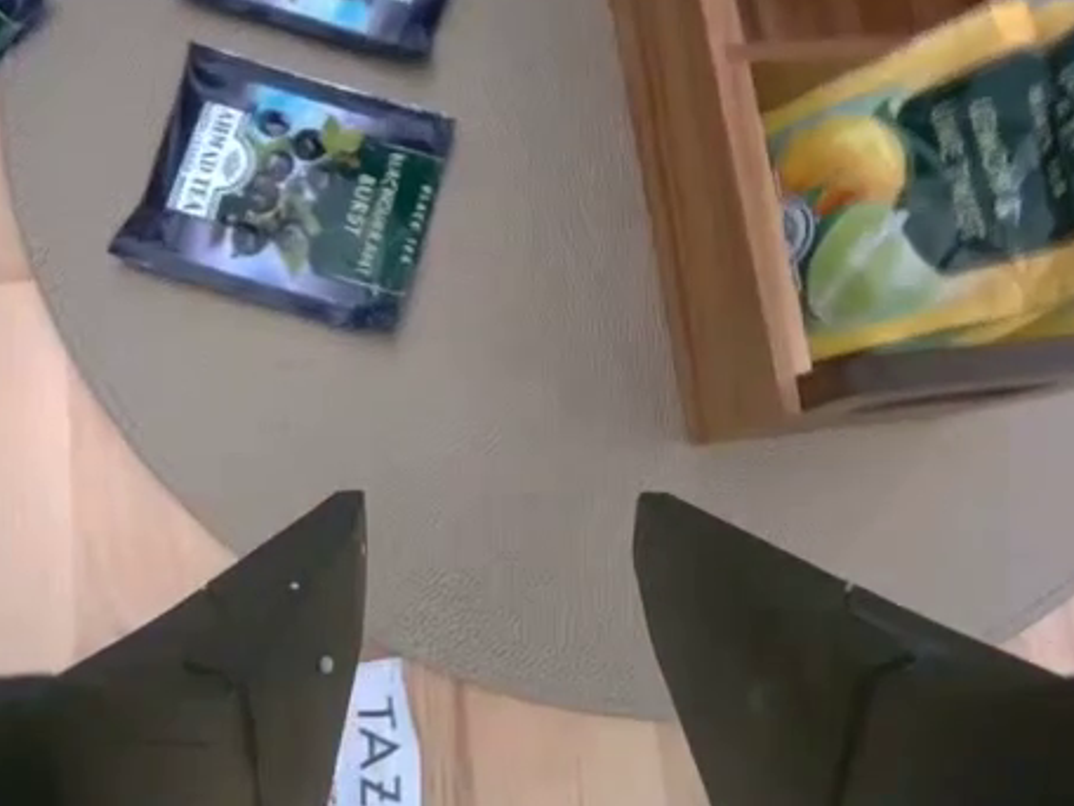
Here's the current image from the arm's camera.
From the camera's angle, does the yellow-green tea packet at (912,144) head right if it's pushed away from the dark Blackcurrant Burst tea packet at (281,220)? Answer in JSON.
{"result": "yes"}
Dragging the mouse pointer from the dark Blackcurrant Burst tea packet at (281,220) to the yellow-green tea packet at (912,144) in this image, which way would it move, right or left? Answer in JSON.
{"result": "right"}
